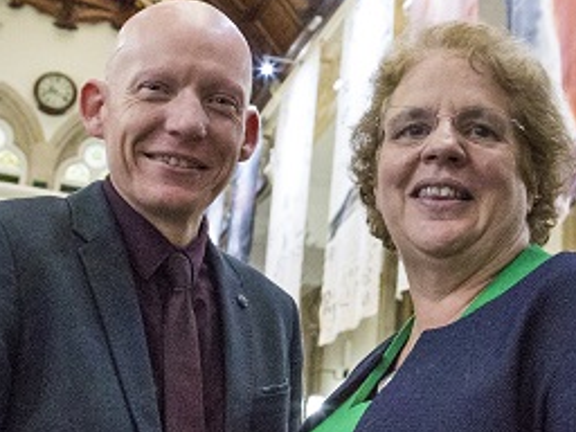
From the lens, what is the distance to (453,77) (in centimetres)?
188

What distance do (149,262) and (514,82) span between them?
814 millimetres

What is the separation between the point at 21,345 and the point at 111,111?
526 mm

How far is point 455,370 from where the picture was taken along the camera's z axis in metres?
1.64

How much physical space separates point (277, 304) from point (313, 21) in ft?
48.0

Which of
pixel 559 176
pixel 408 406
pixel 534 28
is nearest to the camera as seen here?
pixel 408 406

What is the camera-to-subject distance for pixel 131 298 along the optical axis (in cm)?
222

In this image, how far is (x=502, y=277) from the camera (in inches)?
71.1

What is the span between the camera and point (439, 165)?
1.84 metres

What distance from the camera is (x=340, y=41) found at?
15734 millimetres

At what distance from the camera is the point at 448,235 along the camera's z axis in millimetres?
1827

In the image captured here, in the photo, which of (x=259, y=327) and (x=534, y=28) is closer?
(x=259, y=327)

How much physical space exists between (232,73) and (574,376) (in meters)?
1.10

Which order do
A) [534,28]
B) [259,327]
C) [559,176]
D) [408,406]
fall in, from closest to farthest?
[408,406] → [559,176] → [259,327] → [534,28]

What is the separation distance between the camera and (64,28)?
23.8 m

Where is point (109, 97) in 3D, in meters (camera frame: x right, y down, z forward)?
(-0.35, -0.23, 2.40)

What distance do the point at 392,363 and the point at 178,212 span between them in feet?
2.00

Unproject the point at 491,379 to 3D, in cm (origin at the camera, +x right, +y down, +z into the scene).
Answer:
(27, 22, 157)

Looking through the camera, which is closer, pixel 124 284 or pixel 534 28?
pixel 124 284

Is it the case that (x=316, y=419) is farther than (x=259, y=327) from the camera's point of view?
No

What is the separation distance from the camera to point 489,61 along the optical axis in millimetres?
1877

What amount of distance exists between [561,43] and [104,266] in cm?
508

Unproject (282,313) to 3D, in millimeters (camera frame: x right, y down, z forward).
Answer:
(-9, 216, 2654)
